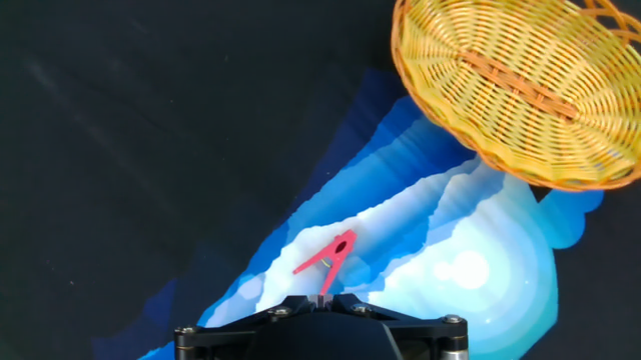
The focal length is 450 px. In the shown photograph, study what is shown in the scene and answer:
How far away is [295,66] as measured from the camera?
1.198ft

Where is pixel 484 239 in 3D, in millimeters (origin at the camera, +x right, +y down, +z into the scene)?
(126, 42, 357)

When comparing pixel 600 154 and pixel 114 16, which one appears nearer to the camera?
pixel 600 154

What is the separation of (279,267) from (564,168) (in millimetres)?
228

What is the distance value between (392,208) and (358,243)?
0.127 ft

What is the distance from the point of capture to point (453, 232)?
357 mm

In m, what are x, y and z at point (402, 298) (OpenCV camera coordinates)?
(0.061, 0.088, 0.354)

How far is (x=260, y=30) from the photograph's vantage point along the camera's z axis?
367mm

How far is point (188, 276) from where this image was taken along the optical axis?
13.95 inches

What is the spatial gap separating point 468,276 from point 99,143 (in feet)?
1.013

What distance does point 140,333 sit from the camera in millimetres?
352

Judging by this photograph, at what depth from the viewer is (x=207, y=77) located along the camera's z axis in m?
0.364

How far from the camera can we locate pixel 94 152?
359mm

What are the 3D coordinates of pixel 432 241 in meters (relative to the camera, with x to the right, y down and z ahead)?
(0.085, 0.044, 0.357)

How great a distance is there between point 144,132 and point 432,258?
0.248 m

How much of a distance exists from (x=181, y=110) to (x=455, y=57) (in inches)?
8.67

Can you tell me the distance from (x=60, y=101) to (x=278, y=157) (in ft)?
0.588

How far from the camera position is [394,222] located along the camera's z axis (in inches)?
14.07

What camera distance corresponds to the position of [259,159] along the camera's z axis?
0.360 m
